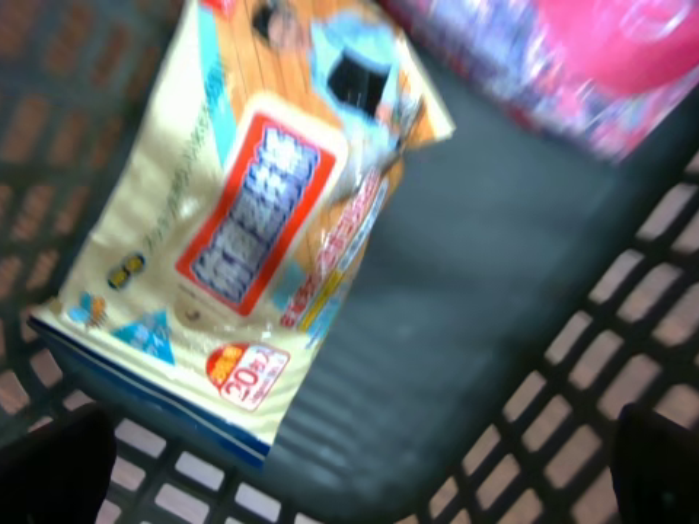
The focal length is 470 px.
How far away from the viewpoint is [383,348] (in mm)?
255

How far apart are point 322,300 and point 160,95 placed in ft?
0.381

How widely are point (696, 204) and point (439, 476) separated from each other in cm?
19.2

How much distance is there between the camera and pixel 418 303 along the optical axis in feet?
0.817

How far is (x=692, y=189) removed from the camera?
207mm

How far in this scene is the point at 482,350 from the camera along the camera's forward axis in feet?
0.828

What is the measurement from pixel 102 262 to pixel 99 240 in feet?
0.037

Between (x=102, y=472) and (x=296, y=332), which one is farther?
(x=296, y=332)

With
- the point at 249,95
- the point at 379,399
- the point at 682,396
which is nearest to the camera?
the point at 682,396

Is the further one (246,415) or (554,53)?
(246,415)

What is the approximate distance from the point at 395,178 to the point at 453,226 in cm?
4.2

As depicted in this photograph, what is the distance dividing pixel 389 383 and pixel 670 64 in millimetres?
191

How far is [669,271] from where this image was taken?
0.199 m

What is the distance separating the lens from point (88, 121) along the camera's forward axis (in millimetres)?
190

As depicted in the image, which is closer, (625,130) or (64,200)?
(625,130)

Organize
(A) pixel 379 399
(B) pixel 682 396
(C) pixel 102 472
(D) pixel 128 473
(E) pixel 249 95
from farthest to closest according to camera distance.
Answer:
(A) pixel 379 399, (D) pixel 128 473, (E) pixel 249 95, (B) pixel 682 396, (C) pixel 102 472

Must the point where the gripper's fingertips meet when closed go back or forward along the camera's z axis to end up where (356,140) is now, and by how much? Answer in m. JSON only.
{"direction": "forward", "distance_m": 0.101}

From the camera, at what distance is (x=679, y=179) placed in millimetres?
217

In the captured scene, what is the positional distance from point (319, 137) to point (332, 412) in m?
0.152

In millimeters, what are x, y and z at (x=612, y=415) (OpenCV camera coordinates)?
(107, 62, 189)

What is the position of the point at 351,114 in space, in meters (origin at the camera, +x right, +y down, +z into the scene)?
(0.001, -0.060, 0.193)

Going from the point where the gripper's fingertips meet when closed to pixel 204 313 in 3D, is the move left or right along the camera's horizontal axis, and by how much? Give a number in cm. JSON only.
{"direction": "left", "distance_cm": 6.7}

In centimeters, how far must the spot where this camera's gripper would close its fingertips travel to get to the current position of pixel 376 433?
18.2

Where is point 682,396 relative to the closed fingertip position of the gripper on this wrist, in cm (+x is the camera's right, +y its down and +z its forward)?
(11.9, 1.4, 7.1)

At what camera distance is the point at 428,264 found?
24.4 cm

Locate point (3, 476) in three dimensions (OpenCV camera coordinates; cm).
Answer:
(-4.8, 3.0, 6.6)

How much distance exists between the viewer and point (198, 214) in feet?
0.718
